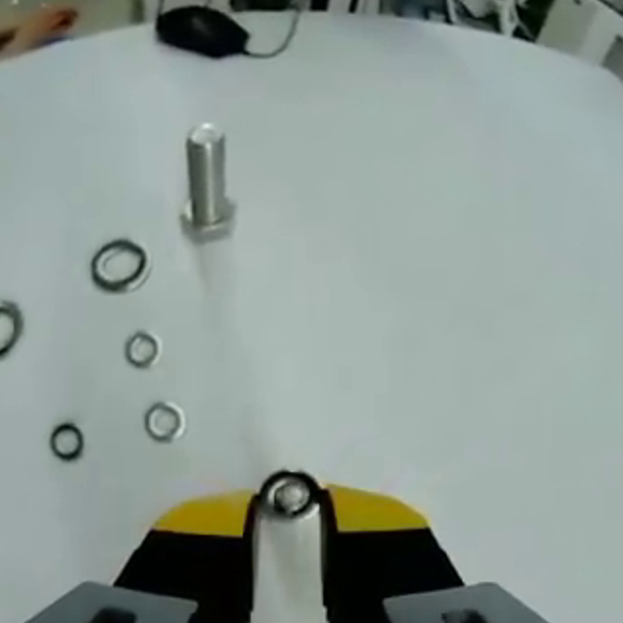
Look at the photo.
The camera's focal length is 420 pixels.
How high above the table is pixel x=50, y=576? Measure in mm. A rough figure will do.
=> Its height is 0 mm.
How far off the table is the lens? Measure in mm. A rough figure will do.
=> It's 192 mm up.
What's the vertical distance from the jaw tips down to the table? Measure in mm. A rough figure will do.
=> The tips are 53 mm up.
